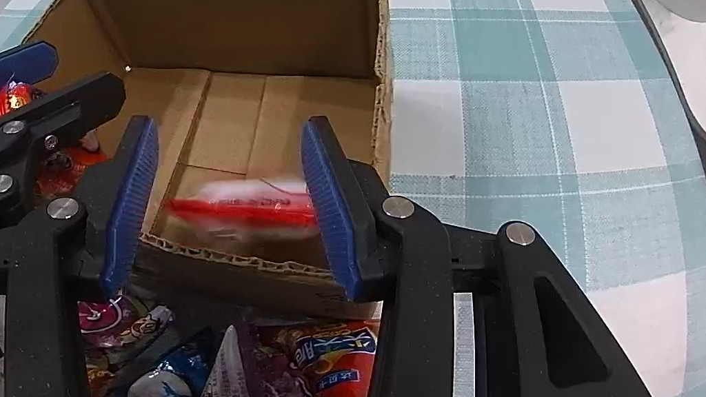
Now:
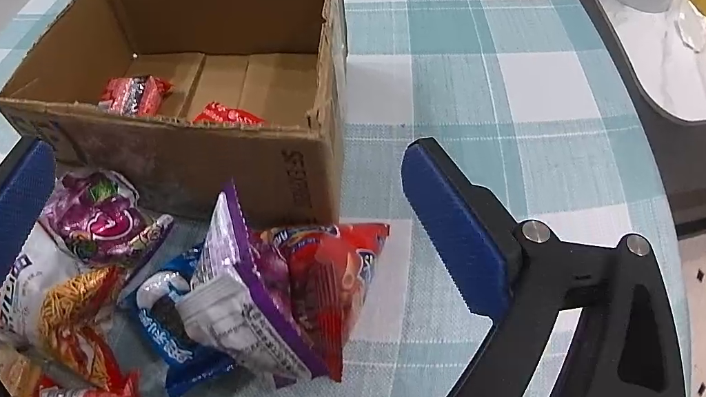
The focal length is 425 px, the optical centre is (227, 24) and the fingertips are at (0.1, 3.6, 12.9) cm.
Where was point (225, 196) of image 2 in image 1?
[235, 332]
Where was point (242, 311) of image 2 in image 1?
out of view
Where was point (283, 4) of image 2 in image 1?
[311, 18]
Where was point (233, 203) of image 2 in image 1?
[246, 344]
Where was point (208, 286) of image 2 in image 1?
out of view
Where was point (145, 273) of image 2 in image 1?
[137, 367]
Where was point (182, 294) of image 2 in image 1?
out of view
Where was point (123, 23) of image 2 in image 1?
[110, 32]
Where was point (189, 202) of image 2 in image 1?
[191, 289]
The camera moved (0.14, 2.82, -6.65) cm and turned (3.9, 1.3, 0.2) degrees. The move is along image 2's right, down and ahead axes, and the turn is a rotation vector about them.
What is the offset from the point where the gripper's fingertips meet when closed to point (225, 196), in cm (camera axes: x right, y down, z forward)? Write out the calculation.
Same point in image 1: (235, 332)
Lens distortion: too large to triangulate
Depth by eye ≈ 15.9 cm
Right of the camera ≈ -0.1 cm
Down from the camera ≈ 6.9 cm
Offset = (right, down, depth) - fingertips = (-0.1, 6.9, 15.9) - (0.1, 3.6, 12.9) = (-0.2, 3.3, 3.0) cm
Between the fingers? no
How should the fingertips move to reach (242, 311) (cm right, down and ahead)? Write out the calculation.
Same point in image 1: out of view, so can't triangulate
Depth by eye ≈ 11.9 cm
Right of the camera ≈ 0.5 cm
Down from the camera ≈ 9.7 cm
Offset = (right, down, depth) - fingertips = (0.5, 9.7, 11.9) - (0.1, 3.6, 12.9) = (0.4, 6.1, -1.0) cm
Between the fingers? no
